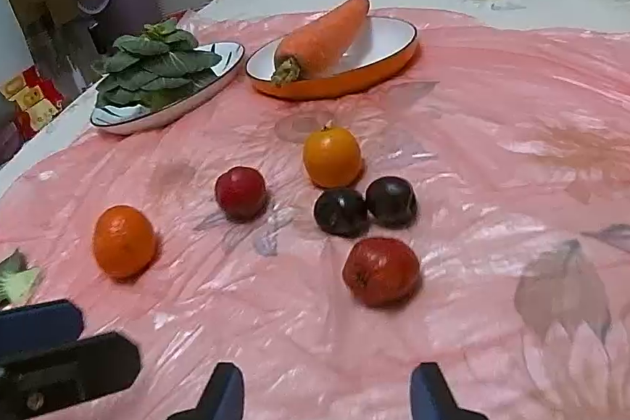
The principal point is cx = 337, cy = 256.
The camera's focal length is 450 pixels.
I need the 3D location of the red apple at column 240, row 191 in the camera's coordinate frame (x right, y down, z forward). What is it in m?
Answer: -0.052, -0.039, 0.262
